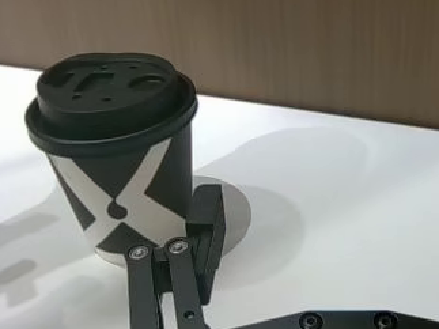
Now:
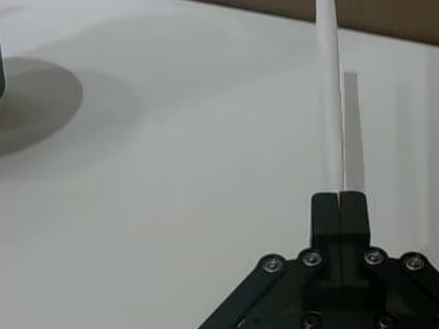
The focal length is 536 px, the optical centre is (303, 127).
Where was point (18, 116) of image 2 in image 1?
hidden
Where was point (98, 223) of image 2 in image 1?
hidden
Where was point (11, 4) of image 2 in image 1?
hidden
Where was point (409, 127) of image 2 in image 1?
out of view
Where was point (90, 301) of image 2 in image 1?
out of view
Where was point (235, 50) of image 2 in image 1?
[370, 161]
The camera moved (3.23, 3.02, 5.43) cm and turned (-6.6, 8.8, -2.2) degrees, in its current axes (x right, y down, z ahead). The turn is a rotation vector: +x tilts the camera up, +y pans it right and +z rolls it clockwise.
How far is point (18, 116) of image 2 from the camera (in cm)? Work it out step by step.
Match in image 1: hidden, so can't triangulate
Depth by eye ≈ 28.3 cm
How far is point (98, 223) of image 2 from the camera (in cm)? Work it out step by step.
Match in image 1: hidden, so can't triangulate
Depth by eye ≈ 23.3 cm
